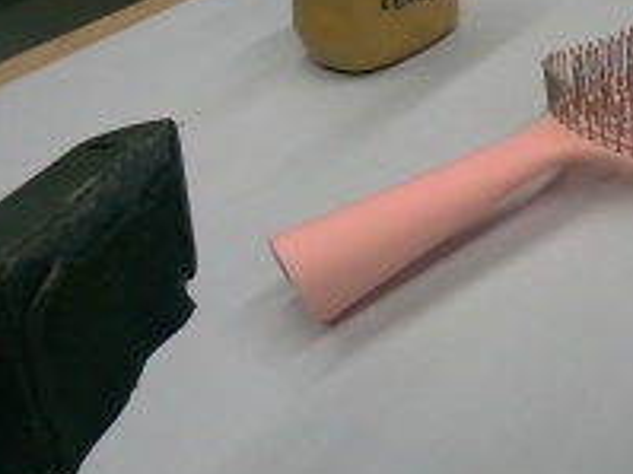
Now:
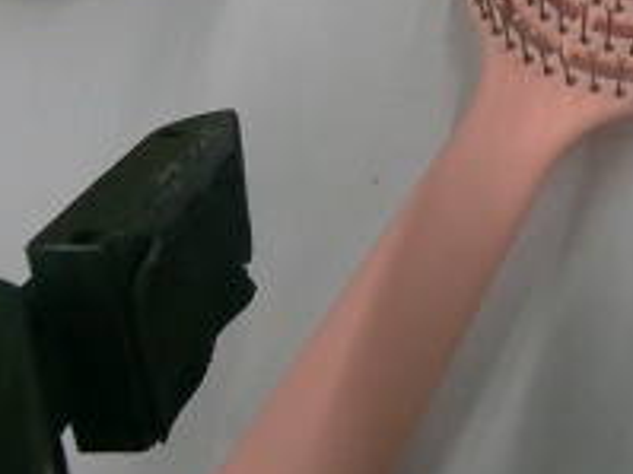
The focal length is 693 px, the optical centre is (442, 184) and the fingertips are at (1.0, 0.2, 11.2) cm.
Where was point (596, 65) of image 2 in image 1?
[604, 136]
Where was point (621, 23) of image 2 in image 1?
[618, 129]
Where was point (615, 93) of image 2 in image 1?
[614, 150]
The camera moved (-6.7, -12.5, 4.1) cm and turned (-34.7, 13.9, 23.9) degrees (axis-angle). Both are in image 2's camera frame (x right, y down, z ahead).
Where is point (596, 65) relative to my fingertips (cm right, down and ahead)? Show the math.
Match in image 1: (604, 136)
Lens distortion: small
Without the rotation = (604, 136) rotated by (34.7, -13.9, -23.9) degrees = (306, -398)
Parallax in y = -398 - 65 = -463 px
Pixels from centre = -398 - 184 = -582 px
Depth = (focal length · move down - pixels from centre · move ahead) / parallax = (693 · (-12.5) - (-582) · 4.1) / (-463) = (-8662.5 - (-2386.2)) / (-463) = -6276.3 / (-463) = 13.6 cm
Right of the camera = (x - centre x) · depth / focal length = (596 - 442) · 13.6 / 693 = 3.0 cm
Down from the camera = (y - centre y) · depth / focal length = (65 - 184) · 13.6 / 693 = -2.3 cm
From the fingertips = (right, down, depth) - fingertips = (3.0, -2.3, 13.6) - (1.0, 0.2, 11.2) = (2.0, -2.5, 2.4) cm
Would closing now pinch that exact spot? no
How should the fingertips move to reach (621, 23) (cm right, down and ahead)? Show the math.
Match in image 1: (618, 129)
Lens distortion: small
Without the rotation = (618, 129) rotated by (34.7, -13.9, -23.9) degrees = (319, -416)
Parallax in y = -416 - 23 = -439 px
Pixels from centre = -416 - 184 = -600 px
Depth = (focal length · move down - pixels from centre · move ahead) / parallax = (693 · (-12.5) - (-600) · 4.1) / (-439) = (-8662.5 - (-2460)) / (-439) = -6202.5 / (-439) = 14.1 cm
Right of the camera = (x - centre x) · depth / focal length = (621 - 442) · 14.1 / 693 = 3.6 cm
Down from the camera = (y - centre y) · depth / focal length = (23 - 184) · 14.1 / 693 = -3.3 cm
From the fingertips = (right, down, depth) - fingertips = (3.6, -3.3, 14.1) - (1.0, 0.2, 11.2) = (2.6, -3.5, 2.9) cm
Would closing now pinch that exact spot? no
